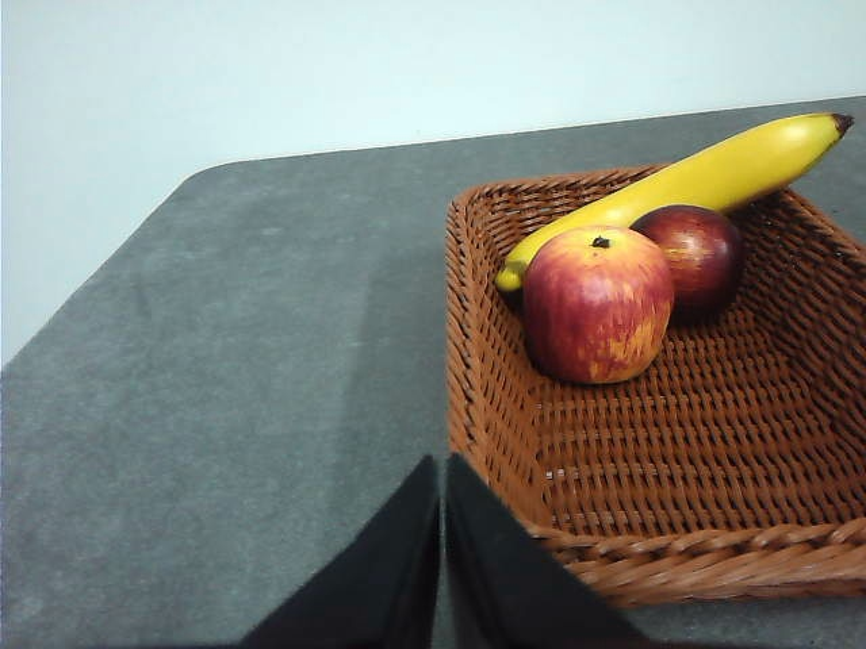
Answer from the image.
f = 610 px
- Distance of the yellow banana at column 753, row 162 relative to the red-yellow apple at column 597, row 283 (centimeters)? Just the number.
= 14
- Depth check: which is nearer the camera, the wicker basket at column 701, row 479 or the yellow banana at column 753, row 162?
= wicker basket
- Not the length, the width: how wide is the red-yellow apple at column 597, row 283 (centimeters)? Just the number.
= 7
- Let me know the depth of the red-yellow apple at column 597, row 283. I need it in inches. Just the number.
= 10
